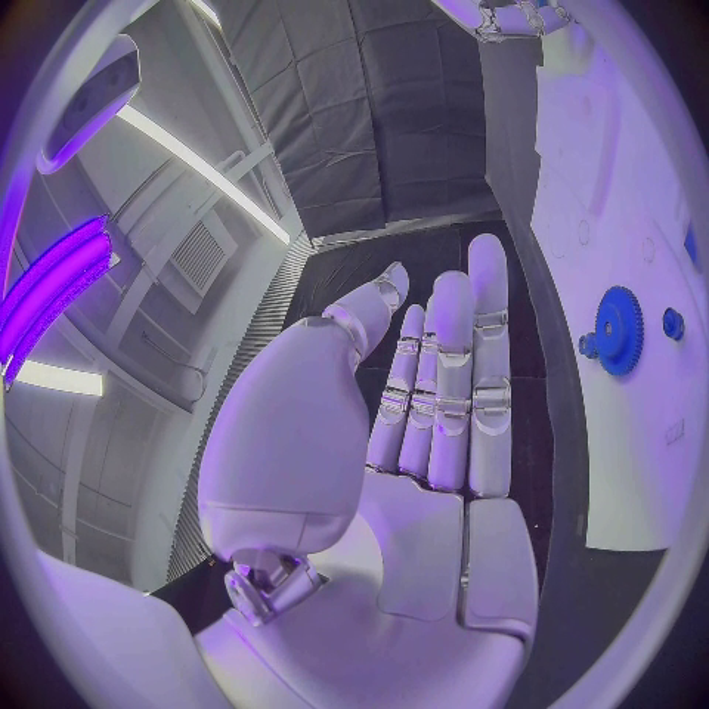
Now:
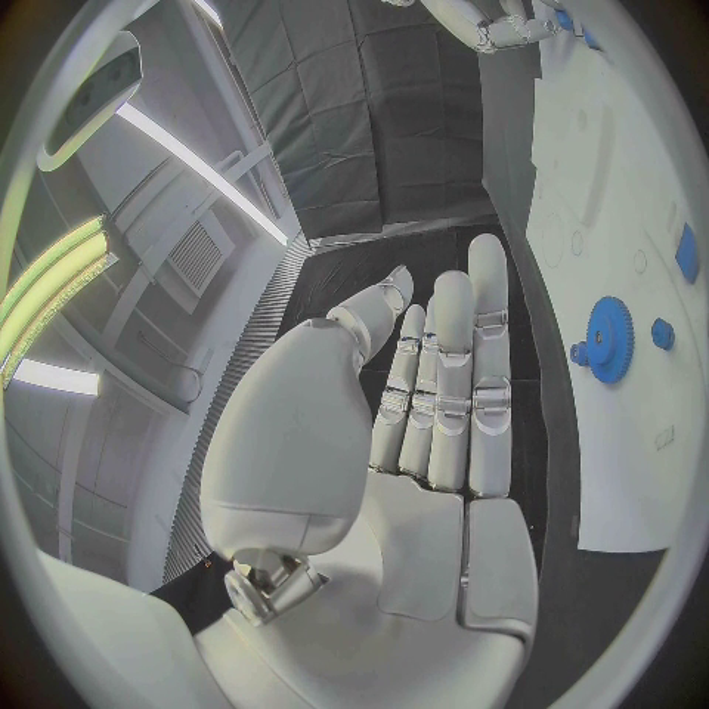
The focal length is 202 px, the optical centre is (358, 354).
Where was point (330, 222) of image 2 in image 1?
[332, 220]
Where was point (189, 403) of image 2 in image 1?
[193, 403]
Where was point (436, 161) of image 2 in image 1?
[438, 158]
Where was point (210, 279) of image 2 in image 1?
[213, 279]
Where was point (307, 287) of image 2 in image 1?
[310, 285]
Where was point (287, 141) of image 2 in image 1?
[288, 139]
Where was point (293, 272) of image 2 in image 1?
[296, 271]
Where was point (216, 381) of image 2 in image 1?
[219, 380]
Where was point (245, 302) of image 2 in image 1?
[249, 301]
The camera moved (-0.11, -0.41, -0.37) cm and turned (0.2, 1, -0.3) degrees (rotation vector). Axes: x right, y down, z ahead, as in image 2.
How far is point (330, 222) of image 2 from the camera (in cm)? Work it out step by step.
In image 1: (332, 220)
Lens distortion: too large to triangulate
Estimated depth ~ 116.0 cm
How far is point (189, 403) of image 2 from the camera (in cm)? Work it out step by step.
In image 1: (193, 403)
Lens distortion: too large to triangulate
Estimated depth ~ 115.9 cm
